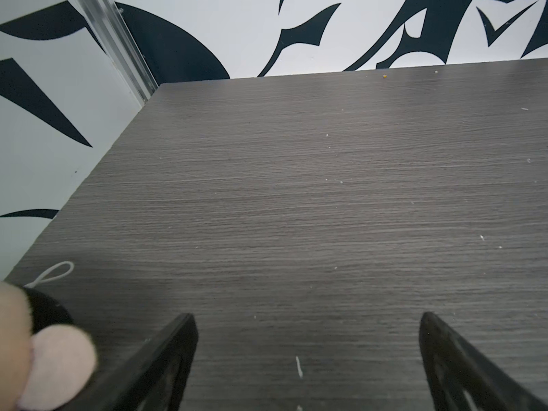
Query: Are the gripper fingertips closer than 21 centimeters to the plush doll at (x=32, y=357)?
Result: Yep
